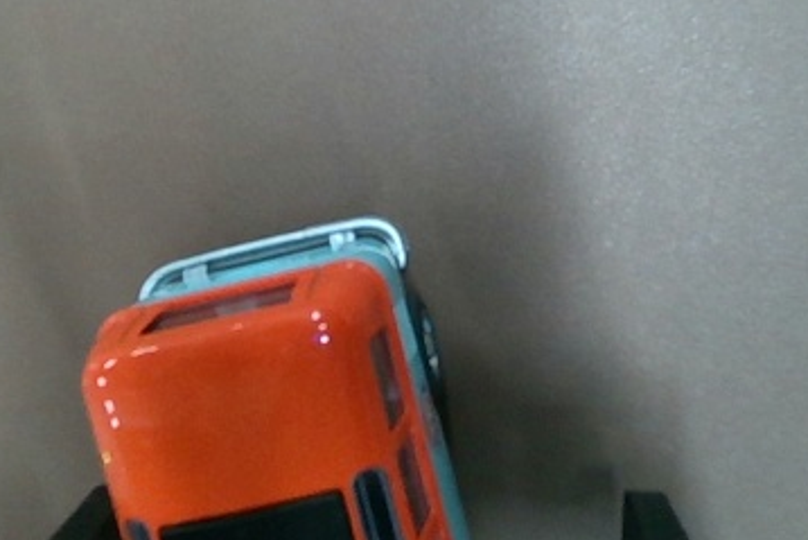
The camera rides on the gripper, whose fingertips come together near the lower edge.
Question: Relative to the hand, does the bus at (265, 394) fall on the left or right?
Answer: left

